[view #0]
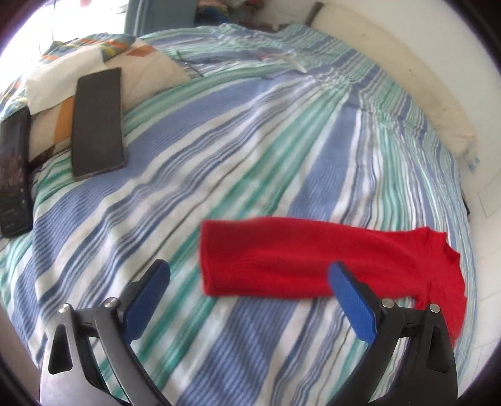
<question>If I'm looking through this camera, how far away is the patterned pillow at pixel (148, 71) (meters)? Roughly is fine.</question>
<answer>0.21</answer>
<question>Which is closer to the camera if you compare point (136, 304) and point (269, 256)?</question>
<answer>point (136, 304)</answer>
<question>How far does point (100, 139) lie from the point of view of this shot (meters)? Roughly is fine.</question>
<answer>0.16</answer>
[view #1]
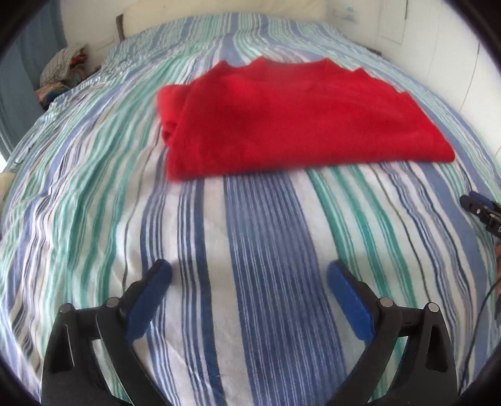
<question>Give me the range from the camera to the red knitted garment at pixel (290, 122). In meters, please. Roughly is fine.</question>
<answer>0.16</answer>
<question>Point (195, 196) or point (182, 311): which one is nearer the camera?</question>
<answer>point (182, 311)</answer>
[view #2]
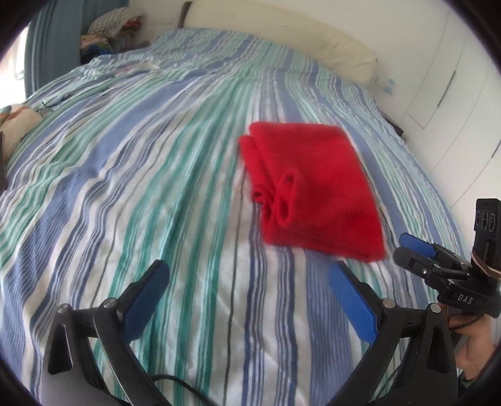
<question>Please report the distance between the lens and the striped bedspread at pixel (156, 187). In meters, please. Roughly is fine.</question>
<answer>0.19</answer>
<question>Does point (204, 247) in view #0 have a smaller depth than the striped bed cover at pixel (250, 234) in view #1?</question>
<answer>No.</answer>
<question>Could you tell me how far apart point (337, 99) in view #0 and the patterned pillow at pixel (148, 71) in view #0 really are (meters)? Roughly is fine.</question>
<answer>0.48</answer>
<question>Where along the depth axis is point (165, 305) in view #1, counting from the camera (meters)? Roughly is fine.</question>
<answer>0.09</answer>
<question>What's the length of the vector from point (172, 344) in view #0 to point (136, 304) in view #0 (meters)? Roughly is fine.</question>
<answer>0.07</answer>
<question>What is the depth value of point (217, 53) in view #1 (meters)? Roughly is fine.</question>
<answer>0.40</answer>
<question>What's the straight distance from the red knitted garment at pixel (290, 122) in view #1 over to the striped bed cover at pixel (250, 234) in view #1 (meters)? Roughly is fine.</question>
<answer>0.11</answer>
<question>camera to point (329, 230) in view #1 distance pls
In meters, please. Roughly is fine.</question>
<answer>0.12</answer>
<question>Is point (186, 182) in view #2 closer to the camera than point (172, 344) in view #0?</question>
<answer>No.</answer>
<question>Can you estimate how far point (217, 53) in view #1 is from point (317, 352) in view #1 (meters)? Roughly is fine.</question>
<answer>0.61</answer>
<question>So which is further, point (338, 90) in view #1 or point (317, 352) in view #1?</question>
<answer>point (338, 90) in view #1</answer>
